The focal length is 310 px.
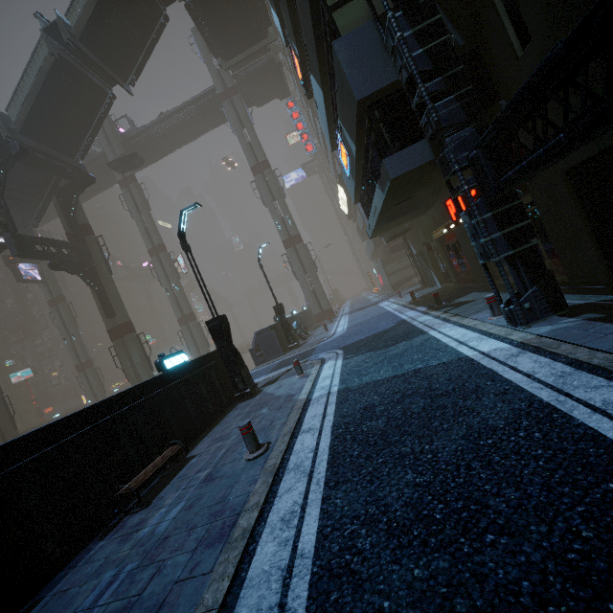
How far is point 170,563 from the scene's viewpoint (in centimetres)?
351

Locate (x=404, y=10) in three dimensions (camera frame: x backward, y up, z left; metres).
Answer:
(-5.86, 5.66, -1.88)

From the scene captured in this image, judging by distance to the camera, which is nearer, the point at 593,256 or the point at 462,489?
the point at 462,489

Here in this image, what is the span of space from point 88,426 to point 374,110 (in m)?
9.28

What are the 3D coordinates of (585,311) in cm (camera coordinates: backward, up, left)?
(-545, -9, -496)

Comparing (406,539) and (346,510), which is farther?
(346,510)

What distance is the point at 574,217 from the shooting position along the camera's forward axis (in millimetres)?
6469

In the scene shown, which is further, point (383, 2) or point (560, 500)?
point (383, 2)

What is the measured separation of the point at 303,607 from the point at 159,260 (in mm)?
39144

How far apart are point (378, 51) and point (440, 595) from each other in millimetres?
9276

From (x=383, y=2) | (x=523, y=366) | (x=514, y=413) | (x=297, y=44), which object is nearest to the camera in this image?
(x=514, y=413)

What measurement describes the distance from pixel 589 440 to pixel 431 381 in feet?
8.97

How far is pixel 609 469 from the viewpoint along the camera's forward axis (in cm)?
236

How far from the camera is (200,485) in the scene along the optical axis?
528cm

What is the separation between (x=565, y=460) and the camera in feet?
8.60

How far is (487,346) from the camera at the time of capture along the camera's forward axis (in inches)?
235

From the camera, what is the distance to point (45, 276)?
1545 inches

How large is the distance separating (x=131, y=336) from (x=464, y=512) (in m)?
28.3

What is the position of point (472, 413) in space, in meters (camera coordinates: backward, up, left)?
(-3.91, -1.36, -2.12)

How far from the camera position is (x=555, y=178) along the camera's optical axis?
21.4 feet

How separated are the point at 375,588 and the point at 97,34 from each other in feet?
98.8

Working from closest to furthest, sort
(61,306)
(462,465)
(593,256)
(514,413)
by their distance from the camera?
(462,465), (514,413), (593,256), (61,306)

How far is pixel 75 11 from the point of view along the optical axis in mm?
19297
